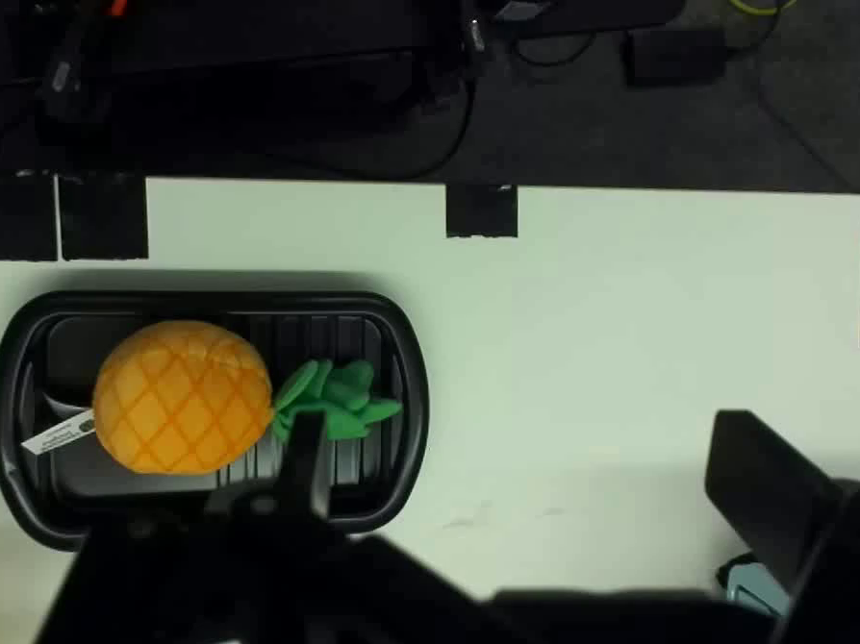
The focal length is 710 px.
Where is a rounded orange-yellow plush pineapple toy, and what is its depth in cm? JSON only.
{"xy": [183, 385], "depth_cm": 36.3}
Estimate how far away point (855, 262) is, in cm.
52.6
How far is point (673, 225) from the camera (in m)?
0.494
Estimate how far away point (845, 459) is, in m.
0.545
